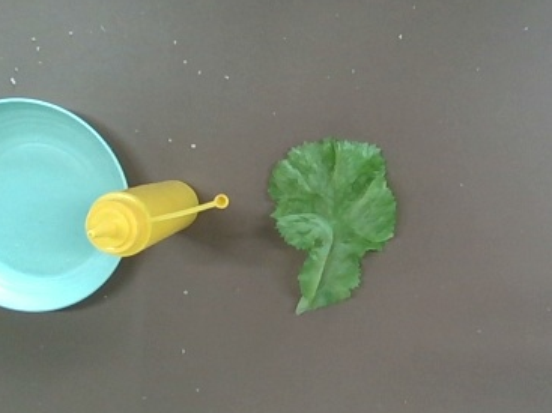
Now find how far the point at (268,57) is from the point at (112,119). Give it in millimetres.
158 mm
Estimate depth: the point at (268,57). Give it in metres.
0.543 m
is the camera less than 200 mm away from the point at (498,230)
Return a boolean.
False
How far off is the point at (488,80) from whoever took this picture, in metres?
0.522 m
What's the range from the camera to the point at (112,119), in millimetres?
566 mm
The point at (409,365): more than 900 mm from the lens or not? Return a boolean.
False
